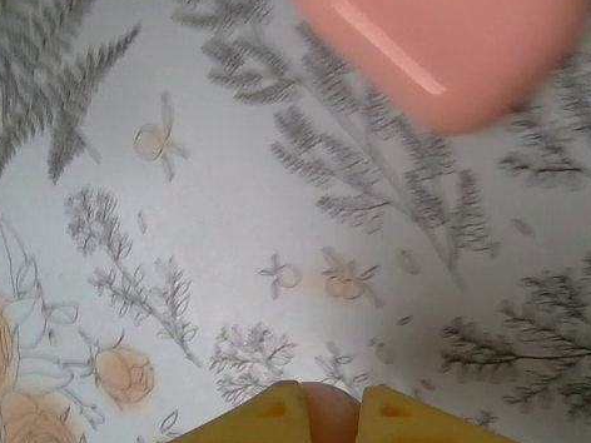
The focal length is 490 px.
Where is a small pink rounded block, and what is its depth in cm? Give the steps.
Pixel: (455, 18)
Edge pixels: (313, 29), (581, 29)
Size in pixels = 581 − 313 = 268 px
Physical size ≈ 5.4 cm
Depth = focal length × physical size / size in pixels = 490 × 5.4 / 268 = 9.9 cm
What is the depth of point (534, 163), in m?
0.11
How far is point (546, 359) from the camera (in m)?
0.11
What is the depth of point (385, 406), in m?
0.08
